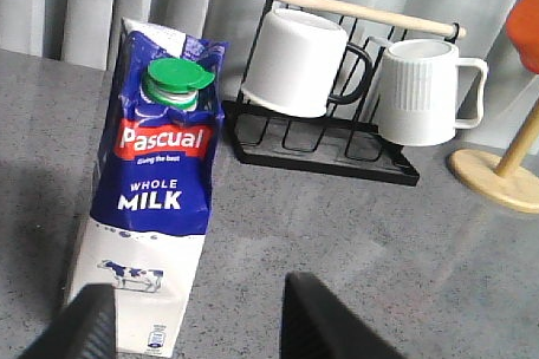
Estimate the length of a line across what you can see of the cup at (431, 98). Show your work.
Real size ~ 11.5 cm
Edges: (427, 145), (437, 40)
Apparent size = sqrt((437 - 427)**2 + (145 - 40)**2) = 105 px
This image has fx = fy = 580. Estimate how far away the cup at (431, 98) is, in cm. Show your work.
Distance from the camera = focal length * real size / apparent size = 580 * 11.5 / 105 = 63.5 cm
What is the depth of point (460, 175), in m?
0.755
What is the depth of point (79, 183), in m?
0.526
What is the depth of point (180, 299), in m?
0.358
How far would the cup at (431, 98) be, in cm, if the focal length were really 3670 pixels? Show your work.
Distance from the camera = focal length * real size / apparent size = 3670 * 11.5 / 105 = 402.0 cm
